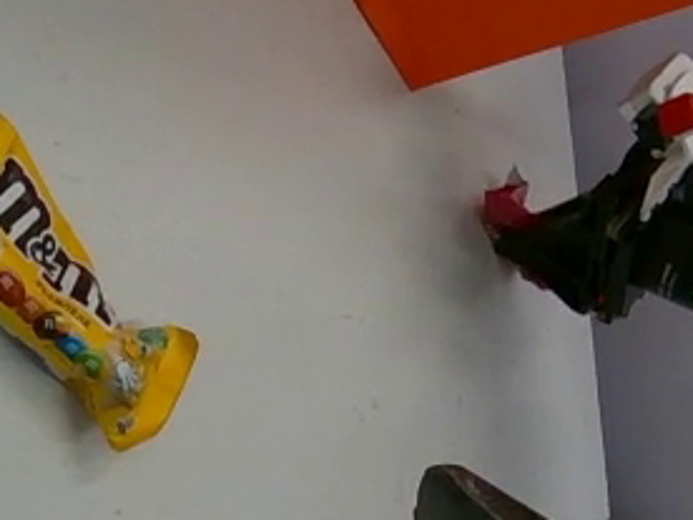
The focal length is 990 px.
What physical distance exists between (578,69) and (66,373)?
0.661 metres

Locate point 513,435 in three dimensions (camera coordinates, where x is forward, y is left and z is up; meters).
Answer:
(0.704, -0.114, -0.123)

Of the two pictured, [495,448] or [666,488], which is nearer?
[495,448]

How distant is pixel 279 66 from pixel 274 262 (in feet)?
0.355

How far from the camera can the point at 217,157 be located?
48.6 cm

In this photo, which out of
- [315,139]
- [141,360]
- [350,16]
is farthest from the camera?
[350,16]

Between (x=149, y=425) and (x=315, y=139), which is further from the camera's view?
(x=315, y=139)

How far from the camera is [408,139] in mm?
645

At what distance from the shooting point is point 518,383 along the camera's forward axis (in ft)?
2.371

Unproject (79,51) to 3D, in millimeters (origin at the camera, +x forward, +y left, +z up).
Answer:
(421, 114, 90)

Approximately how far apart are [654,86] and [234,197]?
0.235 m

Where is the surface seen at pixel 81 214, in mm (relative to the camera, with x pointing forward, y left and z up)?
(406, 110, 19)

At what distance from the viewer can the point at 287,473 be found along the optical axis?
0.493 m

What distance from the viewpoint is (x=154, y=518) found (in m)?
0.412

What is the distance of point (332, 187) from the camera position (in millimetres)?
566

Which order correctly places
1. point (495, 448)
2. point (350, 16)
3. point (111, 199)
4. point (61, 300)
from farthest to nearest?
point (495, 448) > point (350, 16) > point (111, 199) > point (61, 300)

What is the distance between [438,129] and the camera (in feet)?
2.229

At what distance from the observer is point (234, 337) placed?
0.476m

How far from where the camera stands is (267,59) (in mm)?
533

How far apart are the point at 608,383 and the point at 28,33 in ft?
2.098

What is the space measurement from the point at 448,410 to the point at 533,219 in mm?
147

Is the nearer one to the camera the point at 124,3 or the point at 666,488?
the point at 124,3

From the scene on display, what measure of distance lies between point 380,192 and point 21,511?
0.318 m
